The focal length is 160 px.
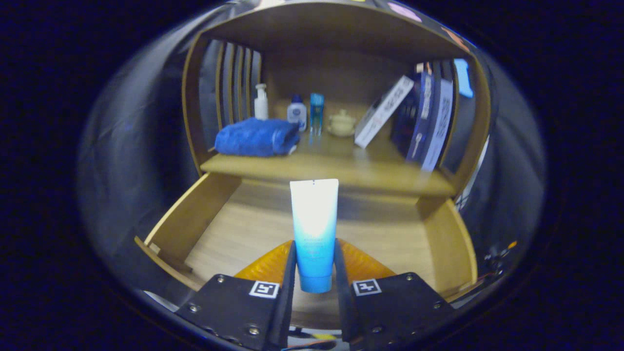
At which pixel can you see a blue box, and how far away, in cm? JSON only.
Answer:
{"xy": [317, 113], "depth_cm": 40.4}

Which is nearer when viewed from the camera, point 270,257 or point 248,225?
point 270,257

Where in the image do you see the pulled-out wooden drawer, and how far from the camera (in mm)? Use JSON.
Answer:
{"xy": [209, 214], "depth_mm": 277}

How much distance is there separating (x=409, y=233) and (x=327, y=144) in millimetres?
280

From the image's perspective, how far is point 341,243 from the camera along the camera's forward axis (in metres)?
0.13

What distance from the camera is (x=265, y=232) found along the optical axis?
272mm

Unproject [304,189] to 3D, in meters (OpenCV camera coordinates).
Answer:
(-0.008, 0.006, 0.119)

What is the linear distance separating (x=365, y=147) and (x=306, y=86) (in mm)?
310

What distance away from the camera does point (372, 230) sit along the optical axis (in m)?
0.28

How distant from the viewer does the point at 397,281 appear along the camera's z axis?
61 millimetres

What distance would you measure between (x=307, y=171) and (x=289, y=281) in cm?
18.4

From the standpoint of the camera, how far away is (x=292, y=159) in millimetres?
274

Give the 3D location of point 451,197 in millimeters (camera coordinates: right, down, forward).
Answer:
(263, 34, 225)

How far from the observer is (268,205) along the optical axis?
0.33 m

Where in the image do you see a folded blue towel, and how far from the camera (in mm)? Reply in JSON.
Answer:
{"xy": [257, 138], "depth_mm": 259}

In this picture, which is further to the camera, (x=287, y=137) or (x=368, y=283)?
(x=287, y=137)

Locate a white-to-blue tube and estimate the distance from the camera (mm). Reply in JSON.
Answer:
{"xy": [314, 229], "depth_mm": 119}

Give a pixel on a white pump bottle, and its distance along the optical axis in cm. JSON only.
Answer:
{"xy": [261, 102], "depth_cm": 39.2}

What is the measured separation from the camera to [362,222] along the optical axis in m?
0.30

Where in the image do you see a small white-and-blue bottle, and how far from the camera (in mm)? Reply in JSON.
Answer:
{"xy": [297, 112], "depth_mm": 420}

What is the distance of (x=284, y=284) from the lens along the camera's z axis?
73 millimetres

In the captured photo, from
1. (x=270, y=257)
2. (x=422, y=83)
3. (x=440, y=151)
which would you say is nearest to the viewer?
(x=270, y=257)

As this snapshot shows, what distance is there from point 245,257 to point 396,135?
0.50 metres
